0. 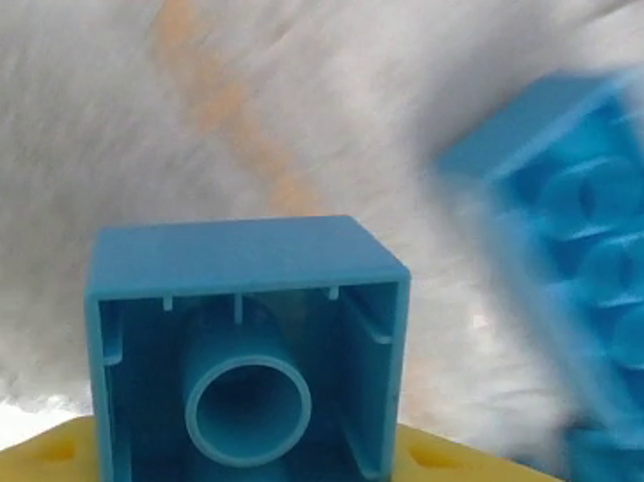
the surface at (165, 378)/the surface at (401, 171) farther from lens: surface at (401, 171)
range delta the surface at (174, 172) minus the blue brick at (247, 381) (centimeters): 4.0
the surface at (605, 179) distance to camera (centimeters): 12.5
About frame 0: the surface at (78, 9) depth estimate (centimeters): 10.9
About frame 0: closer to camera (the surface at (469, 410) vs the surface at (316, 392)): surface at (316, 392)
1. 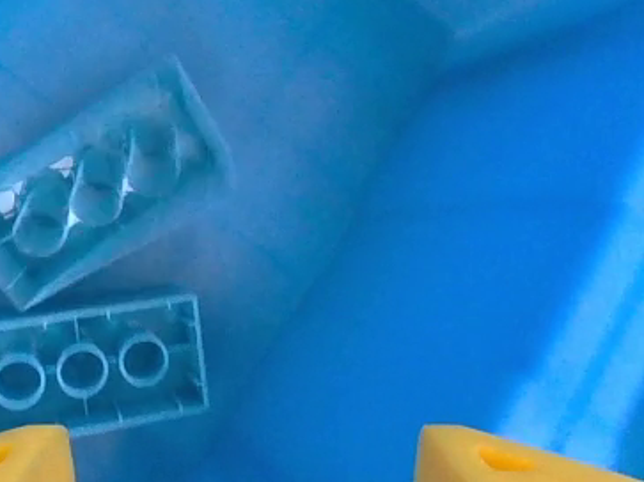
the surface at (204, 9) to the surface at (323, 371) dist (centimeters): 11.4
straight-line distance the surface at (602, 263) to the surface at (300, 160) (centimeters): 11.3
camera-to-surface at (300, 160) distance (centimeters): 22.2
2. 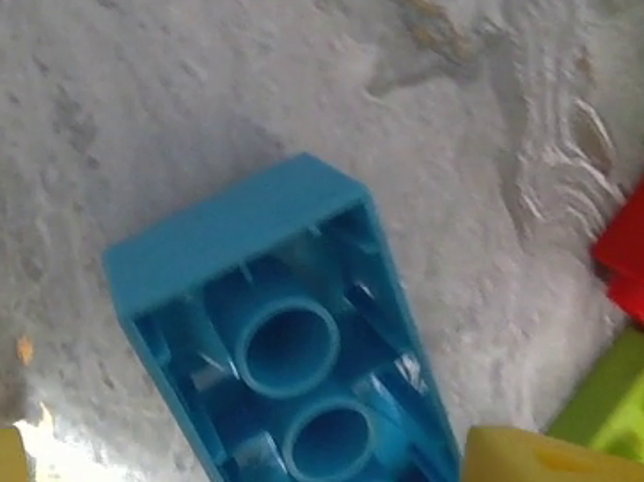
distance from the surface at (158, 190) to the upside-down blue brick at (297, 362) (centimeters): 3.0
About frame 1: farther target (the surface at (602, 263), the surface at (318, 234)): surface at (318, 234)
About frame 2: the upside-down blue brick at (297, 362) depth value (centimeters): 8.9
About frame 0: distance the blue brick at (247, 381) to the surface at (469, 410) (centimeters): 8.5
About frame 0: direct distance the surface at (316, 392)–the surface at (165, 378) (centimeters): 1.8
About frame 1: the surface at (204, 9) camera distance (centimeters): 20.8
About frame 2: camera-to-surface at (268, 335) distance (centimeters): 9.0
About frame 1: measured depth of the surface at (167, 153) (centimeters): 19.4
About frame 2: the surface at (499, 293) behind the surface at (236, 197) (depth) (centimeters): 3.3
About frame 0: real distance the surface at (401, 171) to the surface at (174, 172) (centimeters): 4.4
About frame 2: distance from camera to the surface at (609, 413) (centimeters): 13.3
